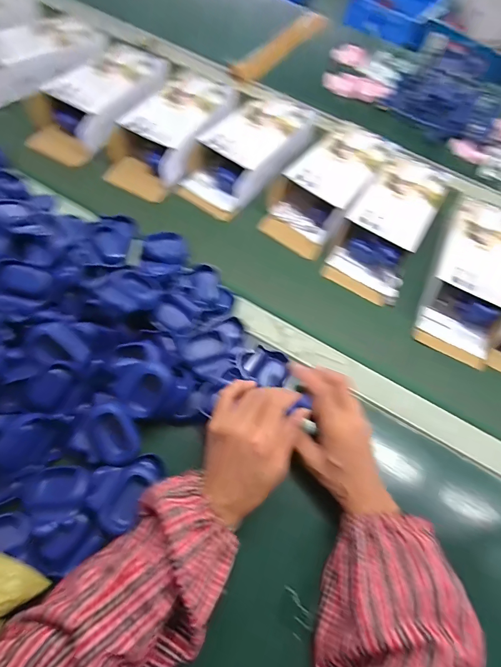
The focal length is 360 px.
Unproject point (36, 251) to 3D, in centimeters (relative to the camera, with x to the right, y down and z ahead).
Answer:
(-23.7, -9.2, 40.3)

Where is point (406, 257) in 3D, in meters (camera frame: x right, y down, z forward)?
(0.213, -0.104, 0.494)

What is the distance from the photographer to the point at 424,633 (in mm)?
282

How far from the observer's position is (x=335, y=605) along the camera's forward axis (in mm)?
328

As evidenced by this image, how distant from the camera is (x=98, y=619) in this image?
0.902 ft

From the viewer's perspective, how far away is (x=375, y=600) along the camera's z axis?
29.6 cm

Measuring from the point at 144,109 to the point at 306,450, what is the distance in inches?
21.28

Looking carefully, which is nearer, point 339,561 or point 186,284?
point 339,561

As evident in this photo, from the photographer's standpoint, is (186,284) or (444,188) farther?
(444,188)

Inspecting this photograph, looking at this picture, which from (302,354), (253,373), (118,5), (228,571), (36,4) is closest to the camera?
(228,571)

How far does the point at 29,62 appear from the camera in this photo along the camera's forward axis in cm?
58.0

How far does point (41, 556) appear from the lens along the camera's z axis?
32.3 centimetres

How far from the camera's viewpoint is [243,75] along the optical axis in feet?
2.281

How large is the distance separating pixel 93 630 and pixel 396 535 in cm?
25.5

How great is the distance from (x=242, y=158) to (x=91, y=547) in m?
0.514

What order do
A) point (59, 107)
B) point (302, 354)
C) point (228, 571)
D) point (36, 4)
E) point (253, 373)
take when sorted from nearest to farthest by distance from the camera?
point (228, 571)
point (253, 373)
point (302, 354)
point (59, 107)
point (36, 4)

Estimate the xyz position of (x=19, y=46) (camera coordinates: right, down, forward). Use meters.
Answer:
(-0.369, -0.458, 0.579)

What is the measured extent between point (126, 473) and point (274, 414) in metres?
0.151

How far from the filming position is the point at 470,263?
1.601 feet

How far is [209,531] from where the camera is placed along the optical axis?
308 millimetres

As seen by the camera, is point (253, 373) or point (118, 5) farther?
point (118, 5)

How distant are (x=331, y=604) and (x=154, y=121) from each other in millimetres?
642

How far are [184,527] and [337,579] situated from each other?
0.513ft
